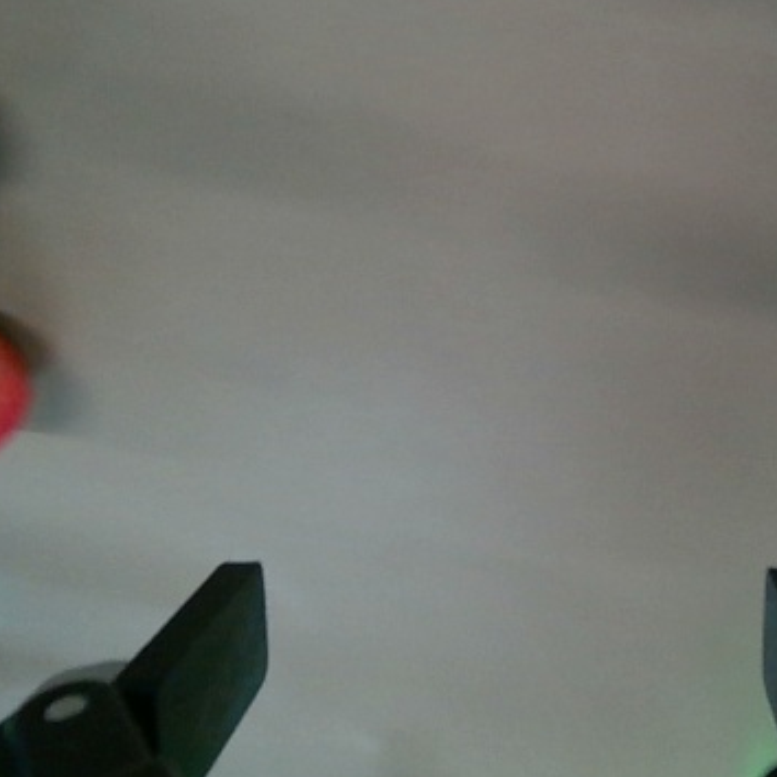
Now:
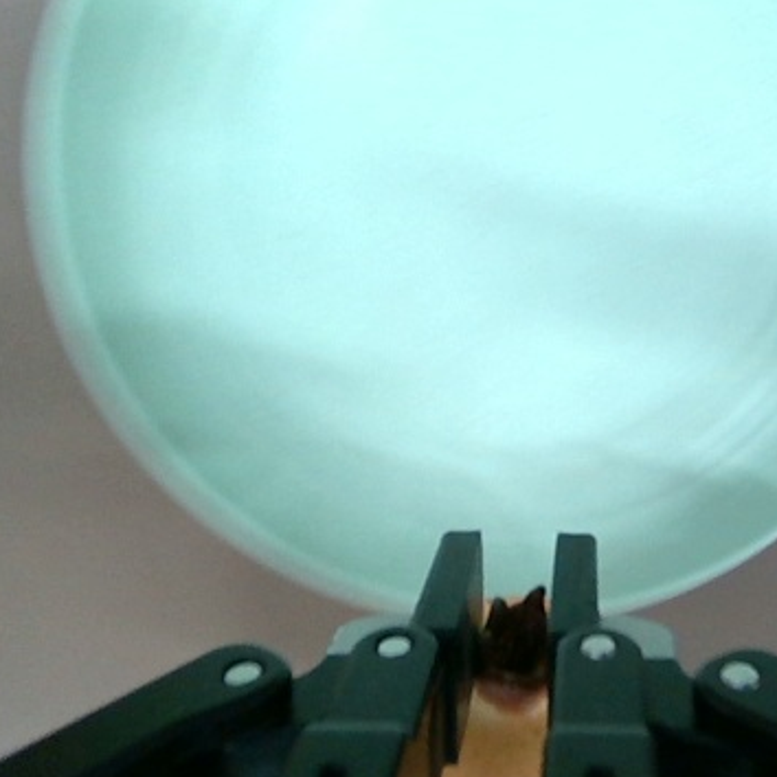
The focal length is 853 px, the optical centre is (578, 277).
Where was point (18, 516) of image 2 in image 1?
out of view
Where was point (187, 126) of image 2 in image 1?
out of view
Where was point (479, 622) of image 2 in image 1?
on the gripper
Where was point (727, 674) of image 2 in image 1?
on the gripper
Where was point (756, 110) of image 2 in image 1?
out of view
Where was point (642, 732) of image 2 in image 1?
on the gripper
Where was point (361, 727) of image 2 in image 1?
on the gripper
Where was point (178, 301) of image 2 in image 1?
out of view
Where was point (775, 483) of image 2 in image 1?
out of view
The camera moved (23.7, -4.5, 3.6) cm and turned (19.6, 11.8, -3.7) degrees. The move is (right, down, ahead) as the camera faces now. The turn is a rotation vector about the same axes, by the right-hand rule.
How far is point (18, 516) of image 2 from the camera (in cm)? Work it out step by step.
Same point in image 1: out of view, so can't triangulate
Depth by eye ≈ 25.5 cm
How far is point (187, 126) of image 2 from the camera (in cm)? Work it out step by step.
Same point in image 1: out of view, so can't triangulate
Depth by eye ≈ 21.8 cm
